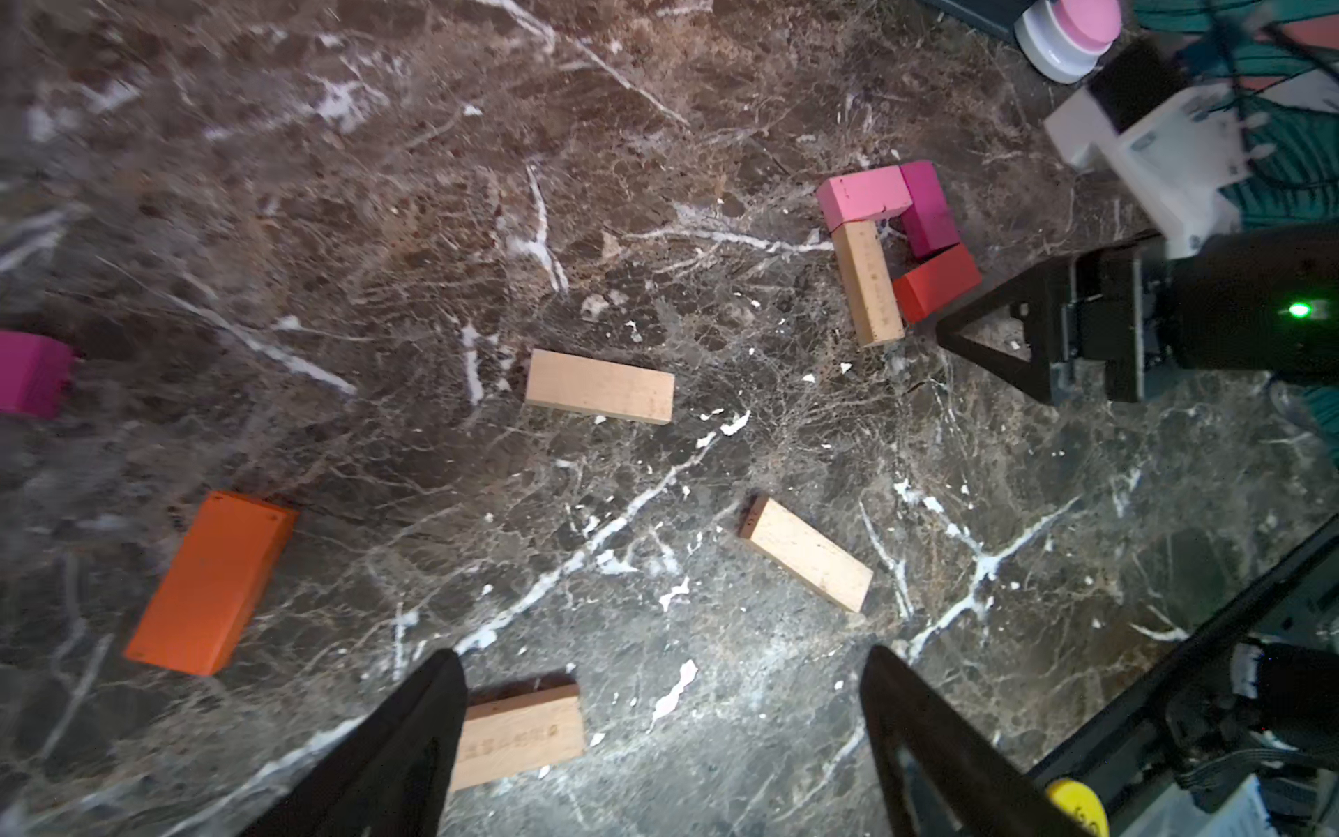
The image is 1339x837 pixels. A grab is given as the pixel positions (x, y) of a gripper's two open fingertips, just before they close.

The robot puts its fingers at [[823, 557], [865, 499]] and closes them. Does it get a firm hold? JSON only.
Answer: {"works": false, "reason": "finger_hits_object"}

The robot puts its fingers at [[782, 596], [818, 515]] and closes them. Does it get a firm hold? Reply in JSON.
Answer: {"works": true}

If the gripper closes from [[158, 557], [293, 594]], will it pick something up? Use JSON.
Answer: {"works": true}

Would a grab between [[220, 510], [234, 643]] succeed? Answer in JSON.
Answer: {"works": false, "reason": "too_narrow"}

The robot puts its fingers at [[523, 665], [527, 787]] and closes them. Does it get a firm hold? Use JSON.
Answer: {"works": true}

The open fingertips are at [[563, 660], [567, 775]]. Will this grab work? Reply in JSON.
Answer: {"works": true}

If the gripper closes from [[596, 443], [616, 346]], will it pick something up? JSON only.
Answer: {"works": true}

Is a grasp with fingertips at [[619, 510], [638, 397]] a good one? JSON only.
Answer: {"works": false, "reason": "finger_hits_object"}

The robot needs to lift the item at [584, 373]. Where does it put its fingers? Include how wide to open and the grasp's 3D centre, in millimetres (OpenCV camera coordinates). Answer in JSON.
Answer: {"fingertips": [[594, 439], [605, 347]], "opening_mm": 48, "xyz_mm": [-30, -7, 250]}

